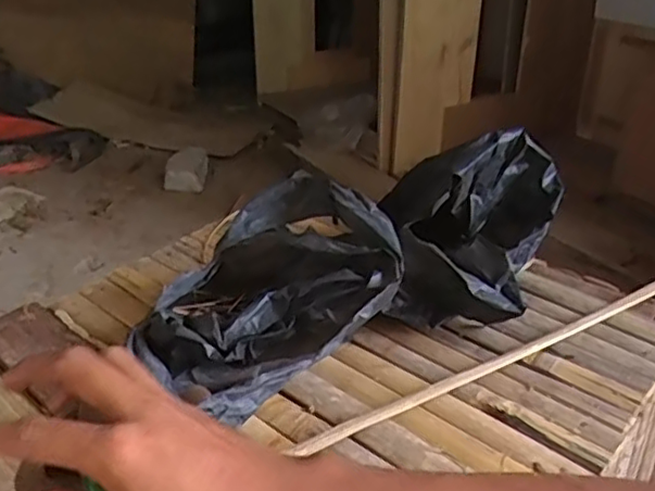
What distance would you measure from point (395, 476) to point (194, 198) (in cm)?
161.1

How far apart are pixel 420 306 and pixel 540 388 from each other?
11.1 centimetres

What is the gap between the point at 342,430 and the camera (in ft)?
1.470

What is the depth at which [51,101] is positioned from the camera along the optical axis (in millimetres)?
2578

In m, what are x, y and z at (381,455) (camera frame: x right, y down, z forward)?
(0.036, 0.140, 0.445)

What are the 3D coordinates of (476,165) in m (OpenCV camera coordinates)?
(0.128, -0.069, 0.574)

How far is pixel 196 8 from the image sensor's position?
262.0cm

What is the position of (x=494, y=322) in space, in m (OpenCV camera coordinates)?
(0.135, 0.062, 0.538)

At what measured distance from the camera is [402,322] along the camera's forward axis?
55.5 cm

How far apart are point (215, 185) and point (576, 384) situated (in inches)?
60.80

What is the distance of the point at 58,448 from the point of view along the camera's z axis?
304mm

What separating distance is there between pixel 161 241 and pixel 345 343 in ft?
3.871

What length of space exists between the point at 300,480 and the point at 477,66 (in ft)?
5.923

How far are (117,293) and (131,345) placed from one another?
14.9 centimetres

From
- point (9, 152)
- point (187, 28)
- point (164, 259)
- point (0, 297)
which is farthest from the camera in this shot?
point (187, 28)

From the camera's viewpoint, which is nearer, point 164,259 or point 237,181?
point 164,259

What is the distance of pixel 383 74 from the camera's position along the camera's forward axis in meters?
1.875

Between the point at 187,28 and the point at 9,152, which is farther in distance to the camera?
the point at 187,28

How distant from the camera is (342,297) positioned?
0.494 m

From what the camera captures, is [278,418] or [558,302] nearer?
[278,418]

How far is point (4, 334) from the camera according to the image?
1.835 feet

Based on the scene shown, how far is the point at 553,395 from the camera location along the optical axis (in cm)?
48.5

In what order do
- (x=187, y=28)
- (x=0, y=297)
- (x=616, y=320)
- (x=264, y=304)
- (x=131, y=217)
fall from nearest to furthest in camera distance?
1. (x=264, y=304)
2. (x=616, y=320)
3. (x=0, y=297)
4. (x=131, y=217)
5. (x=187, y=28)
